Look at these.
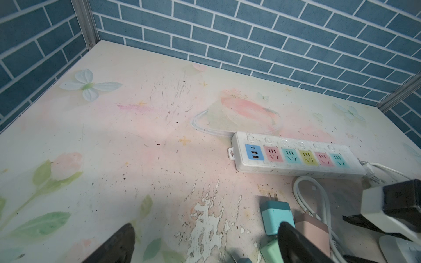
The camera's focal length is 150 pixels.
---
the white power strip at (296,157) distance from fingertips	11.2 inches.
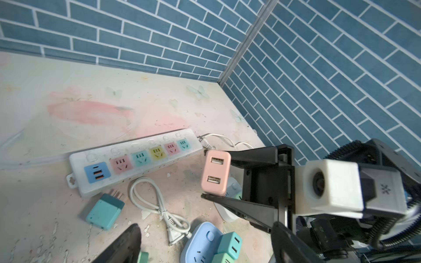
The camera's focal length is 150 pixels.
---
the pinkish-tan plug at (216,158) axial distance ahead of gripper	2.5 inches.
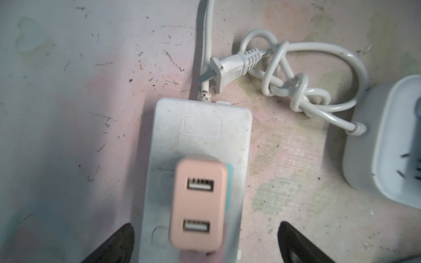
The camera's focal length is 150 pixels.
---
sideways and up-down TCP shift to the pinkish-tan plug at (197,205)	Left by 0.2 inches / up by 1.2 inches.
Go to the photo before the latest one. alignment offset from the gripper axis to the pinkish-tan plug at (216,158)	Right by 0.4 inches / up by 0.2 inches.
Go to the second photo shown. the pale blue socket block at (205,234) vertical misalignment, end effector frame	Down by 8.8 inches.
